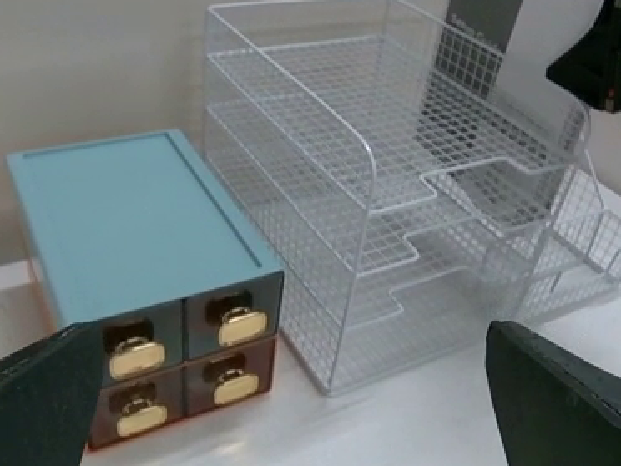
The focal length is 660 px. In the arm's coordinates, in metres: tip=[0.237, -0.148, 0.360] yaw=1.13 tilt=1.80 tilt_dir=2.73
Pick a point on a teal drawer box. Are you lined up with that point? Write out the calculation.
Teal drawer box: pixel (141, 246)
Spot straight below the gripper: below the image
Offset right in the image ≈ -0.106 m
Offset up in the image ≈ 0.293 m
Image right, in the arm's axes = (cos(yaw), sin(yaw)) = (cos(1.13), sin(1.13)) = (0.427, 0.904)
Image up, in the arm's axes = (-sin(yaw), cos(yaw)) = (-0.904, 0.427)
Move = offset right · image right + offset up · image up = -0.106 · (0.427, 0.904) + 0.293 · (-0.904, 0.427) = (-0.310, 0.029) m
Goal = tip + move = (0.237, -0.148) + (-0.310, 0.029) = (-0.073, -0.119) m
Length of the move = √((-0.310)² + 0.029²) = 0.311 m
Lined up (within 0.02 m)? 0.311 ≥ 0.02, so no
